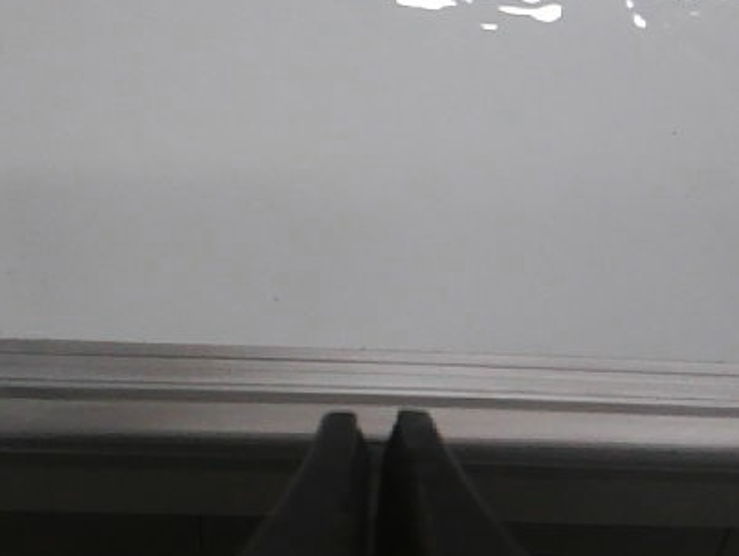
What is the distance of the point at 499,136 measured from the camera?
0.647 ft

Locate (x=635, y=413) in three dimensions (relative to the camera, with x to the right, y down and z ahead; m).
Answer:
(0.054, 0.028, 0.187)

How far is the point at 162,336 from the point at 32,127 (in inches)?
2.13

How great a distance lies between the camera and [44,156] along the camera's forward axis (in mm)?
196

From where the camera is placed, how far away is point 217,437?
18.1 cm

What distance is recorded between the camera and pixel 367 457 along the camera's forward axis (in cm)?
10.3

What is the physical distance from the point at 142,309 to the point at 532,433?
0.280 feet

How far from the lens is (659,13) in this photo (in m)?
0.200

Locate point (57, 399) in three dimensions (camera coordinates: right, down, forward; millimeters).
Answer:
(-62, 24, 185)

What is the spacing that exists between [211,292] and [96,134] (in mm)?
43

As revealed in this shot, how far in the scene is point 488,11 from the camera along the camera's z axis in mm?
200

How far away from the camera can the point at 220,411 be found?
0.185 metres

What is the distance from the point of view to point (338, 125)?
197 mm

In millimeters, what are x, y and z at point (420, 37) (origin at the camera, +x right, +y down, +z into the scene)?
(11, -54, 199)

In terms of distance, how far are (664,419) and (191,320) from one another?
0.100 metres

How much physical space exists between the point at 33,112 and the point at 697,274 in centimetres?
14.8

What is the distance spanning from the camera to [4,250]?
19.4cm
